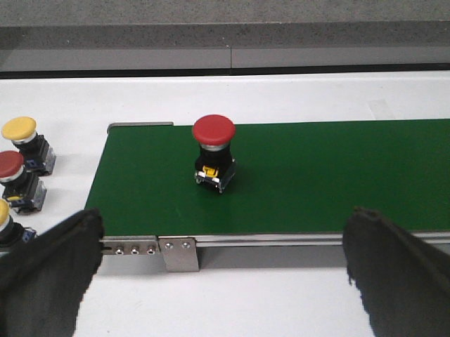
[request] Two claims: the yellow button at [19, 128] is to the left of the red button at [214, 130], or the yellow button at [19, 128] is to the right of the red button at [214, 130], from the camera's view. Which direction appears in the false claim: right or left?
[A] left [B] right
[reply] [B] right
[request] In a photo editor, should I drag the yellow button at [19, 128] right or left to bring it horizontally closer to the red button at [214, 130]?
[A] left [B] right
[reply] [B] right
